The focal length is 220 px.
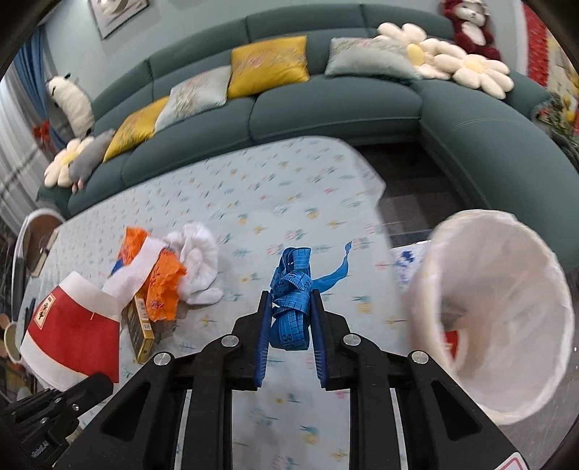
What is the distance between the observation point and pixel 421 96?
0.659 meters

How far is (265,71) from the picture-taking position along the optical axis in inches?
32.29

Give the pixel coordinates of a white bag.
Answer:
(503, 325)

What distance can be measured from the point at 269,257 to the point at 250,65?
1.078 m

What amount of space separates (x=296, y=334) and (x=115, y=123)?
6.101ft

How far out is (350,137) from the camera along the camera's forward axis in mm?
796

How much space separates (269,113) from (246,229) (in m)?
0.650

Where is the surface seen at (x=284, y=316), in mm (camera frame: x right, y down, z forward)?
(-3, 37, 107)

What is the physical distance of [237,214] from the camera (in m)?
0.321

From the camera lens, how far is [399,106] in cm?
67.1

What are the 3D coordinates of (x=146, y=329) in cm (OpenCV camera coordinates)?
(-15.7, 9.4, 19.3)

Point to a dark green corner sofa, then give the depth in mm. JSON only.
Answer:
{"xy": [326, 109], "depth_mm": 711}

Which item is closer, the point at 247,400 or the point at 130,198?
the point at 247,400

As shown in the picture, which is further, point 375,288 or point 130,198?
point 130,198

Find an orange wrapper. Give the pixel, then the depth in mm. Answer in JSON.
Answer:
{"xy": [163, 282], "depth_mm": 192}

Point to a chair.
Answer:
(33, 235)

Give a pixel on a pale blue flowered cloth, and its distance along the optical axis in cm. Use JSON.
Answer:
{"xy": [290, 188], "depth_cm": 33.1}

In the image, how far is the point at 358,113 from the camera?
0.705 meters

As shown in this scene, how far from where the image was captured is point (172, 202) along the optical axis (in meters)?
0.389

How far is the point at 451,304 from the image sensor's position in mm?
323

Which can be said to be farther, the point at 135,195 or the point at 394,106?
the point at 394,106

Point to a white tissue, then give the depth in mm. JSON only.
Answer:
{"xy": [199, 264], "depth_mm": 235}

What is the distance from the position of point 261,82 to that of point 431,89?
774mm
